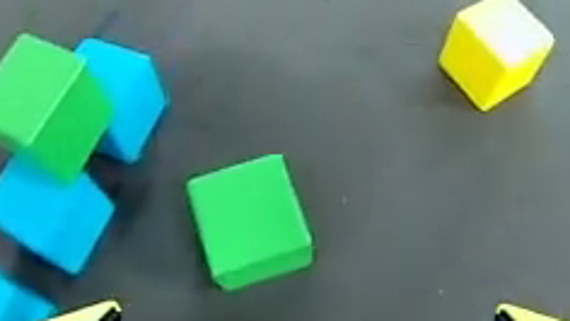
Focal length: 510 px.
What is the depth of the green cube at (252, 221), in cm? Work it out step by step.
Physical size ≈ 3.0 cm
Opposite edges: (202, 237), (301, 206)
Size in the image = √((301 − 202)² + (237 − 206)²) = 104 px
Depth = focal length × physical size ÷ size in the image = 510 × 3.0 ÷ 104 = 14.7 cm
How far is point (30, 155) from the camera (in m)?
0.13
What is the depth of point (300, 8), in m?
0.22
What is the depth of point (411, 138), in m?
0.19
